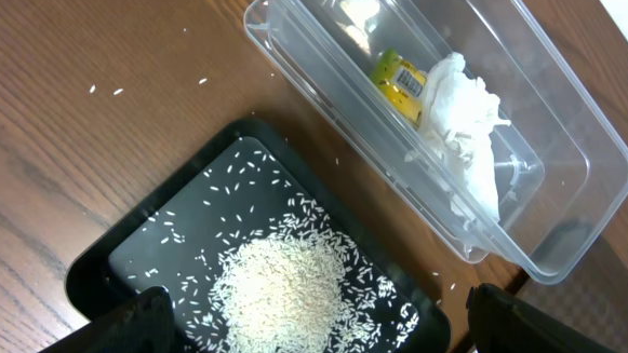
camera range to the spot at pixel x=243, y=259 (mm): 304
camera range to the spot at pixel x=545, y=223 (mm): 321
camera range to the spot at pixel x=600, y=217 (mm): 275
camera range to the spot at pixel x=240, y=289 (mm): 303
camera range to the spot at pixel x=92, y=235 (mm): 279
